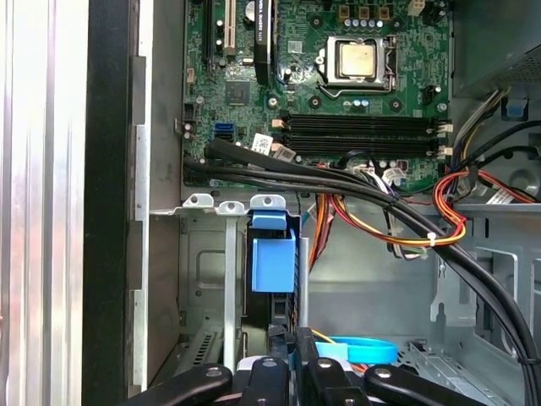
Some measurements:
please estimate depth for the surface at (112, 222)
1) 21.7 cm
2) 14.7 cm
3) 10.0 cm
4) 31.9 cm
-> 2
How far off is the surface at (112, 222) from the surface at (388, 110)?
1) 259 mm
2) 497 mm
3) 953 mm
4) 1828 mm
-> 1
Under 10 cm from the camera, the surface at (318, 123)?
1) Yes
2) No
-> 2
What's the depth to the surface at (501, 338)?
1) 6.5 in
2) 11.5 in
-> 2
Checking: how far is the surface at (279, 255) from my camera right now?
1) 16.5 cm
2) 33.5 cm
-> 1
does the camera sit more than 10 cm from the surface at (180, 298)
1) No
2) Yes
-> 2
